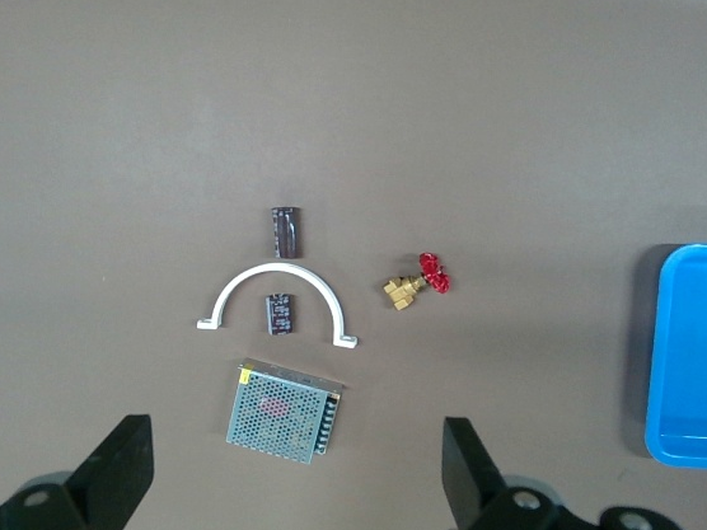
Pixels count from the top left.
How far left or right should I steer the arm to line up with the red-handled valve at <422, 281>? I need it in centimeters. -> 12.1 centimeters right
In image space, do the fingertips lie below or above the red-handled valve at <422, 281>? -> Below
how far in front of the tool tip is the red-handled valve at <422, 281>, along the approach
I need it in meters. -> Approx. 0.420 meters
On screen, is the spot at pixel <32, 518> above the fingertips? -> No
